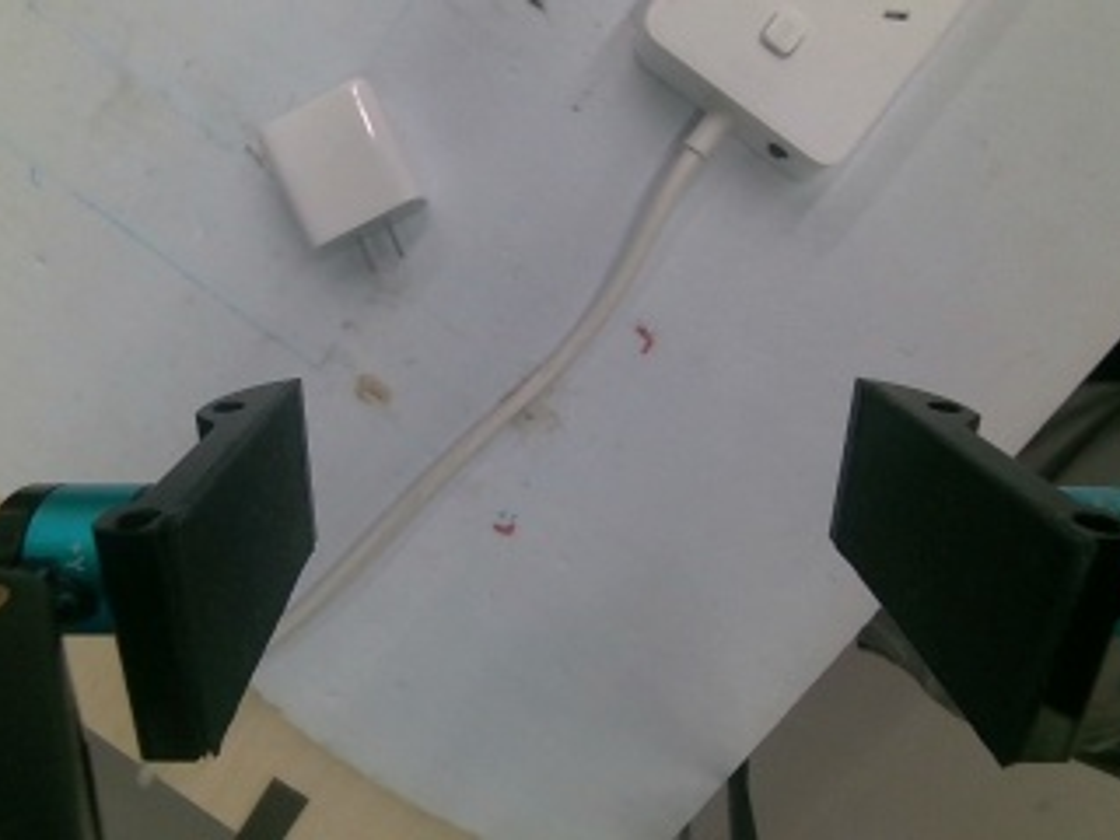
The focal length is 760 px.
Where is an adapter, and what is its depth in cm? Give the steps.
Pixel: (344, 162)
Opposite edges: (295, 210), (400, 154)
Apparent size = √((400 - 295)² + (210 - 154)²) = 119 px
Physical size ≈ 4.4 cm
Depth = focal length · physical size / apparent size = 760 · 4.4 / 119 = 28.1 cm
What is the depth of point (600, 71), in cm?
29.2
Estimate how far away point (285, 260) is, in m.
0.31
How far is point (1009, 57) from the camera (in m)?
0.28
